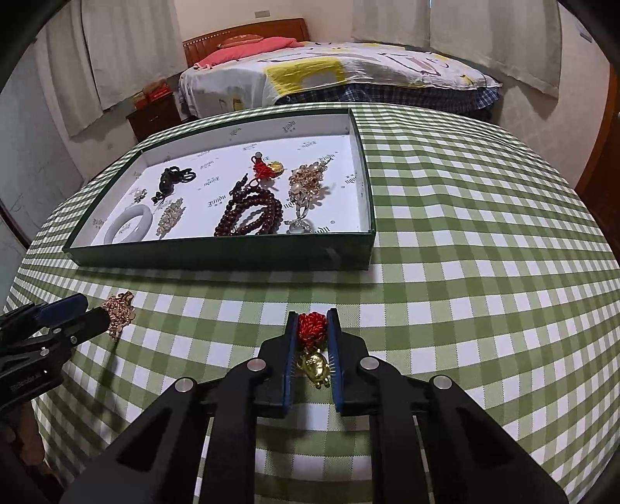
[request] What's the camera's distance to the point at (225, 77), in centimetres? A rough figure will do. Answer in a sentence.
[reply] Along the camera's viewing axis, the point at (225, 77) is 58 cm out.
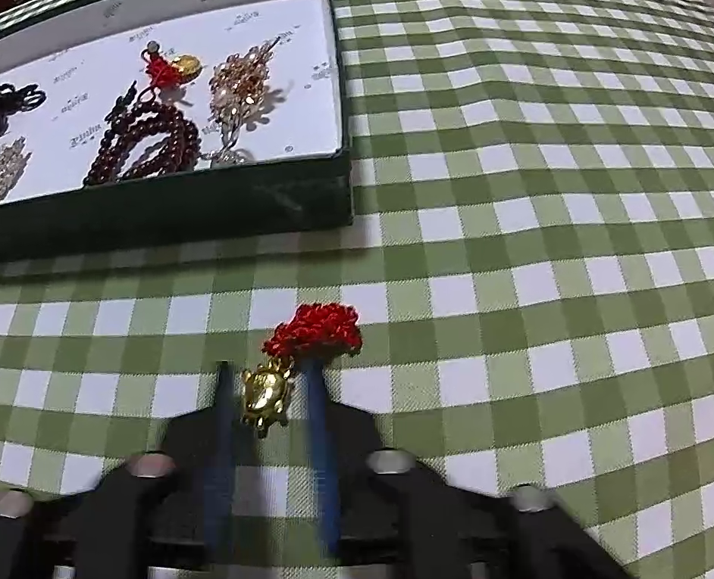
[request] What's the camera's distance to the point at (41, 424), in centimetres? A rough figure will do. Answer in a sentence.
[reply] Along the camera's viewing axis, the point at (41, 424) is 12 cm out.
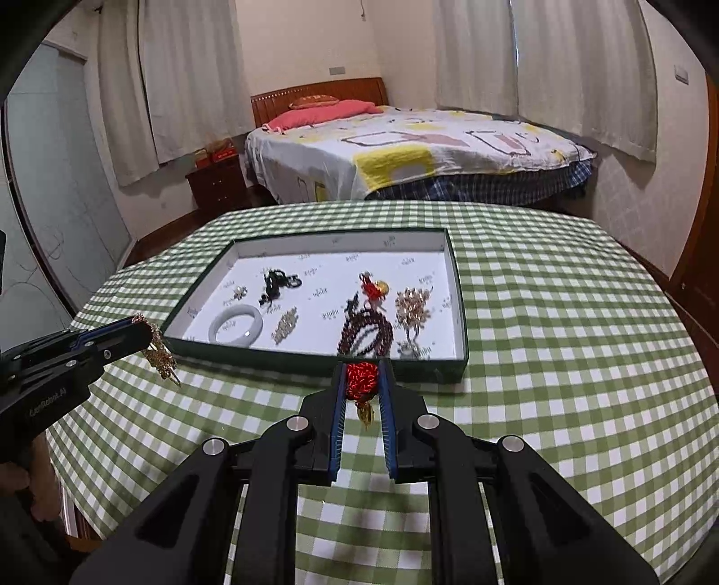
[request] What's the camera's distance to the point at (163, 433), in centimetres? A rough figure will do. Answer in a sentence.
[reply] Along the camera's viewing axis, the point at (163, 433) is 20 cm out.
